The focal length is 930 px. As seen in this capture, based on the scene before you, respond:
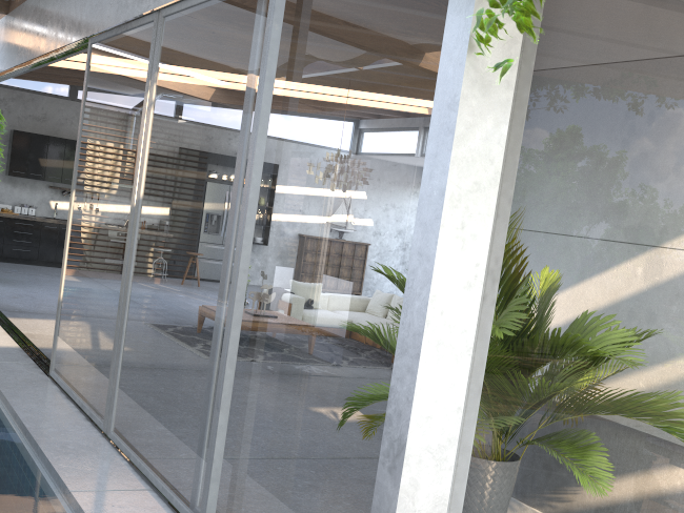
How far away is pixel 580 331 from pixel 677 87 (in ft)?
3.22

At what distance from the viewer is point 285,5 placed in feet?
14.6

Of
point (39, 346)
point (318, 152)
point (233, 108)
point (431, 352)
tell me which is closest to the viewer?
point (431, 352)

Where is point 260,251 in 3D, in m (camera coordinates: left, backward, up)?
(0.38, -4.42, 0.02)

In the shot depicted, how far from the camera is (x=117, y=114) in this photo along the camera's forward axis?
21.7ft

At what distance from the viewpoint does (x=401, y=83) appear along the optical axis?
347 cm

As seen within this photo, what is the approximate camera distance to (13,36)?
35.6 feet

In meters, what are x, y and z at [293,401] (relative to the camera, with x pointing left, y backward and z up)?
(0.21, -3.96, -0.62)

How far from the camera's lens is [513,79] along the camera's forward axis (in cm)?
305

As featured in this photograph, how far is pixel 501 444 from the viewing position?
327 centimetres

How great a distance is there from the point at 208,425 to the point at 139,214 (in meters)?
1.85

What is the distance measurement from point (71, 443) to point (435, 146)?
3.70 m

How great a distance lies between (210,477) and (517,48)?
99.1 inches

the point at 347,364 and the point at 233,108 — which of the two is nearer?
the point at 347,364

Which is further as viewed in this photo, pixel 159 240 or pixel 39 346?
pixel 39 346

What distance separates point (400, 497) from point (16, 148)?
15.0 m

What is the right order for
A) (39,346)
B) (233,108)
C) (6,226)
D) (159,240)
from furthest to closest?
(6,226), (39,346), (159,240), (233,108)

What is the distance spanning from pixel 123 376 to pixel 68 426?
0.65 m

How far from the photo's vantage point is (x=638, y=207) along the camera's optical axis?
3.45 metres

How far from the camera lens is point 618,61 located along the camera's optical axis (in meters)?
3.33

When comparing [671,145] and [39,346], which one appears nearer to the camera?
[671,145]

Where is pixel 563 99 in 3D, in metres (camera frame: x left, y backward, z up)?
(-0.76, -3.23, 0.54)

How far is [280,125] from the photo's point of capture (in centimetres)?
438
